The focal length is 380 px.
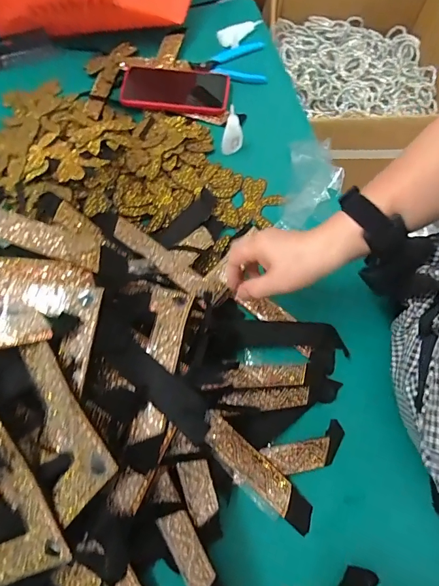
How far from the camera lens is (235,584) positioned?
367 millimetres

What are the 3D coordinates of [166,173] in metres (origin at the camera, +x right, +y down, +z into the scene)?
(-0.076, -0.170, 0.536)

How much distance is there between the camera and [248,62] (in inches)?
23.86

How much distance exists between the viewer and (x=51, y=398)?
0.307 metres

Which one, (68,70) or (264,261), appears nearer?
(264,261)

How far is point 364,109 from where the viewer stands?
0.815 m

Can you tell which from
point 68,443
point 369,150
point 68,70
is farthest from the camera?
point 369,150

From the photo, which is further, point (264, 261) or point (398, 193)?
point (264, 261)

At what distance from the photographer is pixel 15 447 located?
0.300 meters

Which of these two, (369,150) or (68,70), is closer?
(68,70)

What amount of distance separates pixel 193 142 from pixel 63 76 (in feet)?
0.916

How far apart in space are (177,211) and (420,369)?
13.87 inches

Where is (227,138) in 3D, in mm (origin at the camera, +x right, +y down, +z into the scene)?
(11, -219, 536)

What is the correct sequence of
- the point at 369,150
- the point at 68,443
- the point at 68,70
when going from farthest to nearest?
1. the point at 369,150
2. the point at 68,70
3. the point at 68,443

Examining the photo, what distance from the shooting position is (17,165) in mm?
535

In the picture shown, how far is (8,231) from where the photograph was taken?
1.247ft

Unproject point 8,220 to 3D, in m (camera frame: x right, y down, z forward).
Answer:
(-0.216, -0.075, 0.384)

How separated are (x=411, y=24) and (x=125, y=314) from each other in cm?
105.7

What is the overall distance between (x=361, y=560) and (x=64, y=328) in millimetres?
373

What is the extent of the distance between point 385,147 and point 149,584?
754 millimetres

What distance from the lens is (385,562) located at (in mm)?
378

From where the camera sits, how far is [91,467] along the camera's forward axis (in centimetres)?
28.7

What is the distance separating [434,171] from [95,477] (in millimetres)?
363
